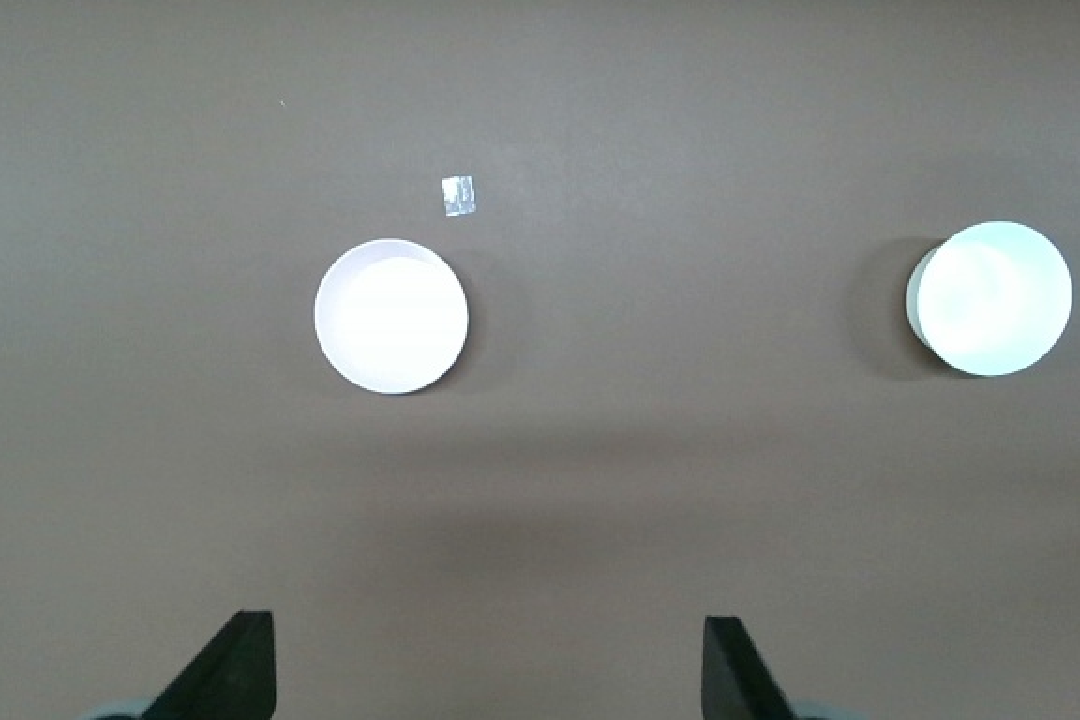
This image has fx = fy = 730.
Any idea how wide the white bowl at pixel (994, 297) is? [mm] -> 120mm
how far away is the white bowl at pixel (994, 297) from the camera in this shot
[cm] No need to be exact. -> 58cm
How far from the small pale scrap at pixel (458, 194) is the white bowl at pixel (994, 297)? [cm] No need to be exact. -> 44cm
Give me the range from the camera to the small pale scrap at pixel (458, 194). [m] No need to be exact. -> 0.59m
